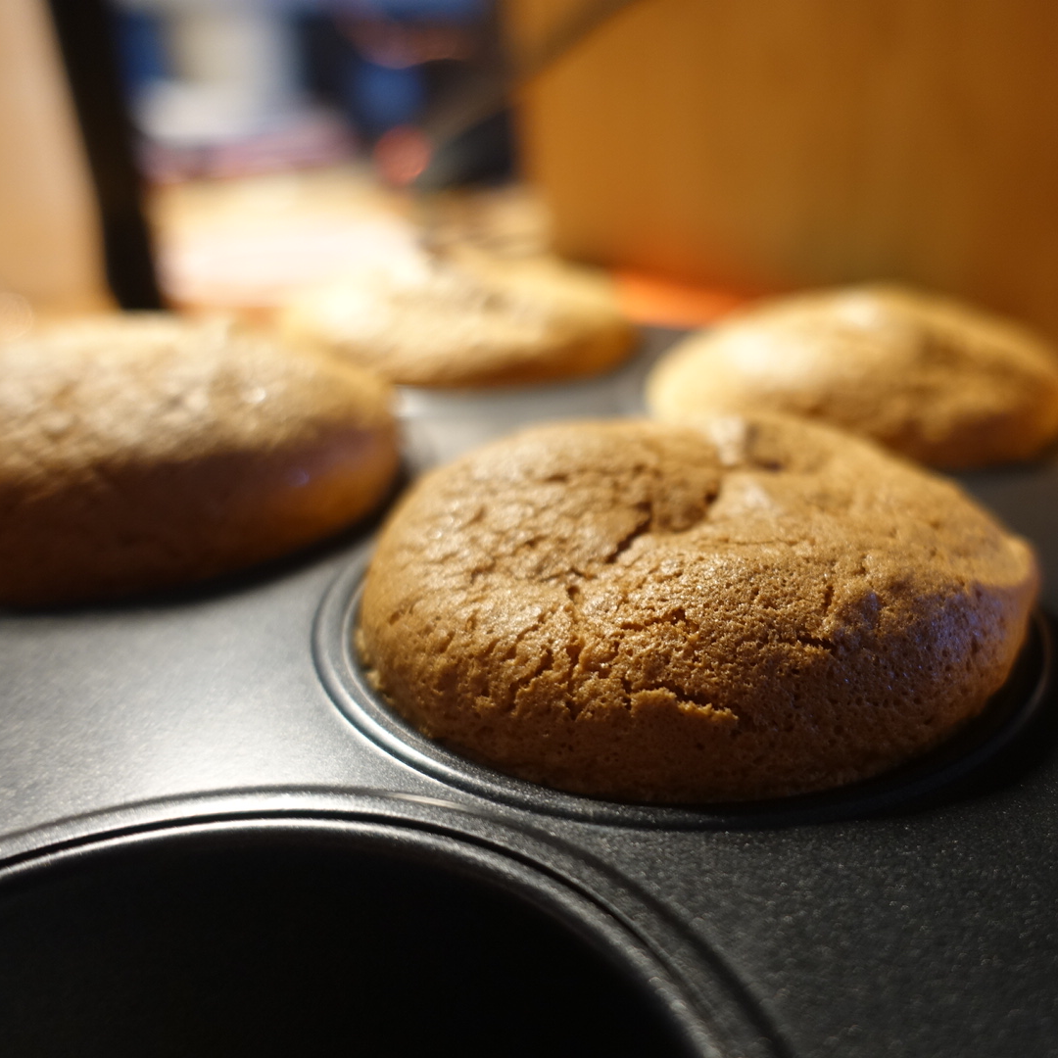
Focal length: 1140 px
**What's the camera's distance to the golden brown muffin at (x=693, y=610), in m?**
0.113

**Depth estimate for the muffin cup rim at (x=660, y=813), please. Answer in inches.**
4.3

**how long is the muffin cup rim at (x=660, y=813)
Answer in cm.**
7.0

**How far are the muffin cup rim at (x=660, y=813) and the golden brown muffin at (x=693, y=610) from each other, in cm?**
2.0

